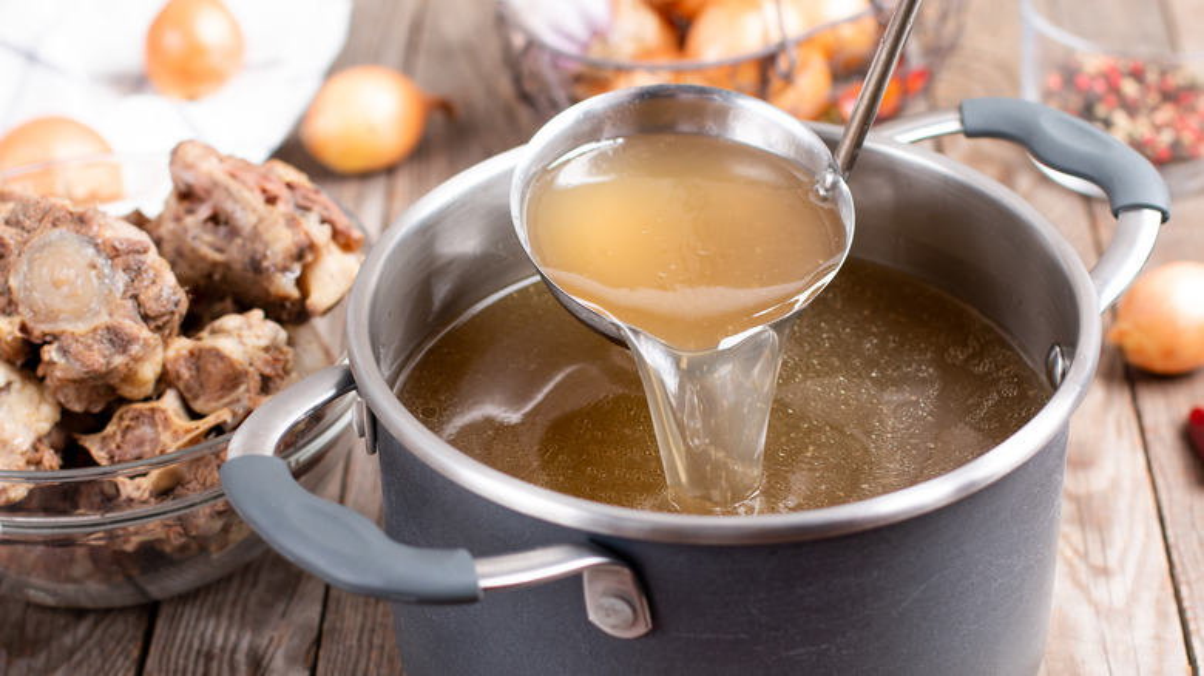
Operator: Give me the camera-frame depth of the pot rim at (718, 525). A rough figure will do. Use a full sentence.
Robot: Along the camera's viewing axis, the pot rim at (718, 525) is 20 inches out.
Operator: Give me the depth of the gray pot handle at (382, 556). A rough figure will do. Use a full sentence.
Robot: Along the camera's viewing axis, the gray pot handle at (382, 556) is 20 inches out.
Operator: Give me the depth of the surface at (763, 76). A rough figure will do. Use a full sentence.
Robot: Along the camera's viewing axis, the surface at (763, 76) is 34 inches out.
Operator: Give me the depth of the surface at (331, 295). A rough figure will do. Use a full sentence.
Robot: Along the camera's viewing axis, the surface at (331, 295) is 27 inches out.
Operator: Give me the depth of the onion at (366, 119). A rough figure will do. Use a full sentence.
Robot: Along the camera's viewing axis, the onion at (366, 119) is 35 inches out.
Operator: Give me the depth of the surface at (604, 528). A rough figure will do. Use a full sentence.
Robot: Along the camera's viewing axis, the surface at (604, 528) is 20 inches out.
